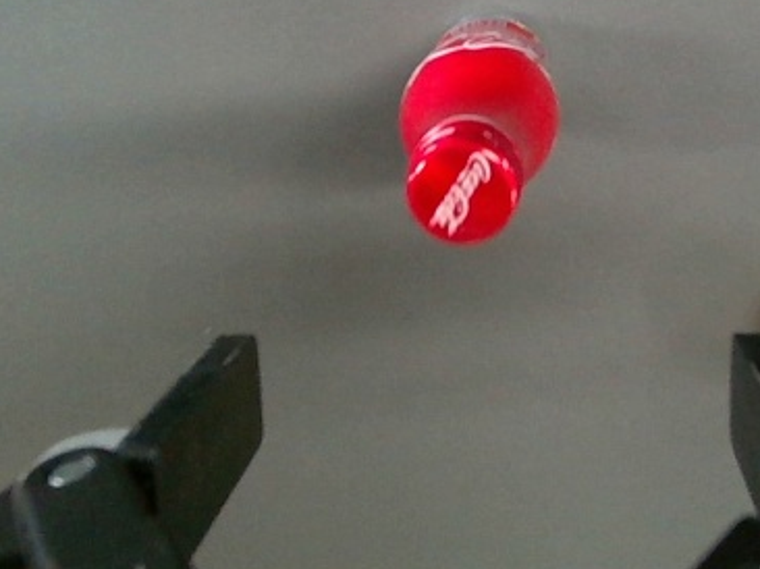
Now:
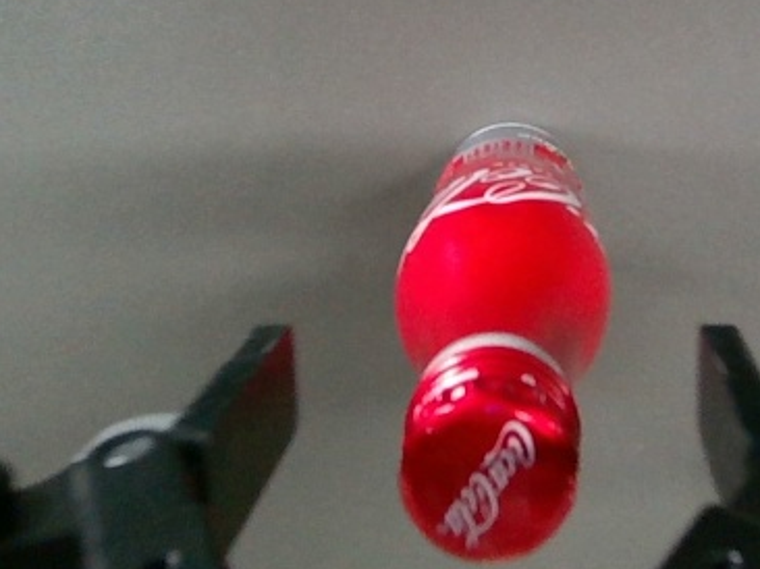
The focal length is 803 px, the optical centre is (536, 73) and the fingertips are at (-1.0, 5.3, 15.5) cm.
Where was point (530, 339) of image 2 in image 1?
[491, 117]
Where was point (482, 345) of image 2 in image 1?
[457, 120]
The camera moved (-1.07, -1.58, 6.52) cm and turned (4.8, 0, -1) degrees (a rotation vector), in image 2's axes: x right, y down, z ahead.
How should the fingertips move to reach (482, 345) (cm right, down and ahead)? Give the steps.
In image 1: (457, 120)
Lens distortion: small
Corrected for the turn = (457, 120) rotated by (-4.8, 0, 1) degrees = (455, 187)
Shift in y = 187 - 345 = -158 px
Pixels from centre = 187 - 73 = 114 px
Depth = (focal length * move down - pixels from centre * move ahead) / shift = (803 * (-1.58) - 114 * 6.52) / (-158) = (-1268.74 - 743.28) / (-158) = -2012.02 / (-158) = 12.7 cm
Right of the camera = (x - centre x) * depth / focal length = (482 - 536) * 12.7 / 803 = -0.9 cm
Down from the camera = (y - centre y) * depth / focal length = (345 - 73) * 12.7 / 803 = 4.3 cm
Offset = (right, down, depth) - fingertips = (-0.9, 4.3, 12.7) - (-1.0, 5.3, 15.5) = (0.1, -1.0, -2.8) cm
Would closing now pinch that exact spot? maybe
